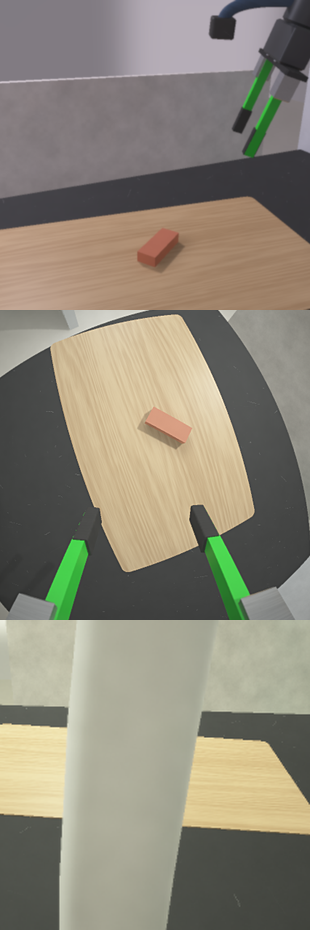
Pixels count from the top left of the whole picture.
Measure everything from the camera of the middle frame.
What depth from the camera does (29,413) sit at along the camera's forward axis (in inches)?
12.24

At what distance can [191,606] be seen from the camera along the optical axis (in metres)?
0.382

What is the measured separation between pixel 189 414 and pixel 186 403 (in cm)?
2.4

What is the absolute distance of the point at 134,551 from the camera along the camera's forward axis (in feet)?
1.157

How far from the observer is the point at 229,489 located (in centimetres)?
38.4

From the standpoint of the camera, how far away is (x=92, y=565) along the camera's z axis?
0.339 metres

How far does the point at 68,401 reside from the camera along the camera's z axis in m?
0.324

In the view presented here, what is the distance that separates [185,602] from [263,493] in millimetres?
338

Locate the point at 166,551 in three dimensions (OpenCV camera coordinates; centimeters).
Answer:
(2.5, 18.4, 36.4)

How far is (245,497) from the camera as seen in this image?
39.3 cm

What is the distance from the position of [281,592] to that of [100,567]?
1.913ft

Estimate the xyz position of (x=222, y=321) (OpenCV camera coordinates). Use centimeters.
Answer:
(19.8, -39.5, 38.2)

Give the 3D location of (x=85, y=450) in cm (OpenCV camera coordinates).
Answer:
(-13.3, -2.6, 33.3)

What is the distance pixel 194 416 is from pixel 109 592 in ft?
1.432

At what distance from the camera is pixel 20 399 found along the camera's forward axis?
12.02 inches

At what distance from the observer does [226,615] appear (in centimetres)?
40.4

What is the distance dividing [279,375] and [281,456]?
331 mm
